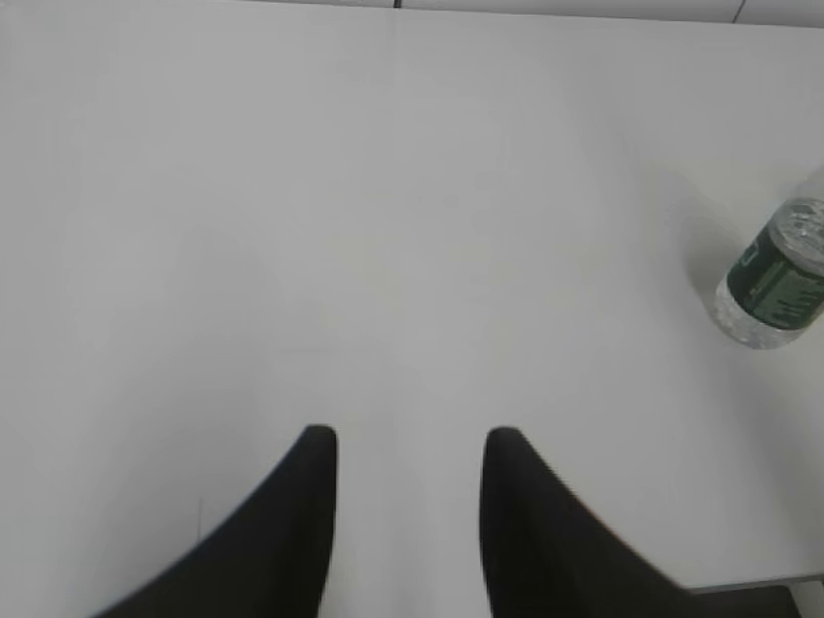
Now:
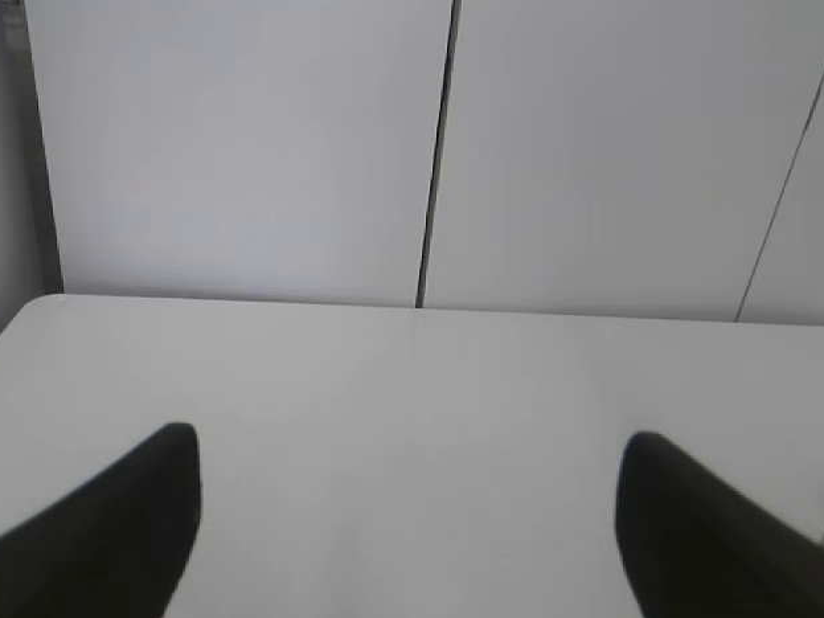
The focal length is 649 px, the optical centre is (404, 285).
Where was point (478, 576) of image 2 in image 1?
[449, 260]
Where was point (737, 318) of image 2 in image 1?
[736, 18]
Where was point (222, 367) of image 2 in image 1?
[190, 70]
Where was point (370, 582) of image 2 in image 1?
[351, 266]
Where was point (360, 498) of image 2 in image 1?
[339, 196]
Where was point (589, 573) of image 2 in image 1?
[551, 257]
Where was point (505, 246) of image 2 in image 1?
out of view
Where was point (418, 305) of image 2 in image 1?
[397, 4]
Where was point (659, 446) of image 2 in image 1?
on the gripper
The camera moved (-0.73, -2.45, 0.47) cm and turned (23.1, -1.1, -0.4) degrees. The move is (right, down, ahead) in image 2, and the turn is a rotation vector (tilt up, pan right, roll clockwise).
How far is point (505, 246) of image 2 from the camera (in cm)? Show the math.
In image 1: out of view, so can't triangulate
Depth by eye ≈ 72.3 cm
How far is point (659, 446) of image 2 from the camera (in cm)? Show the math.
In image 1: it moves with the camera, so can't triangulate
Depth by eye ≈ 11.0 cm
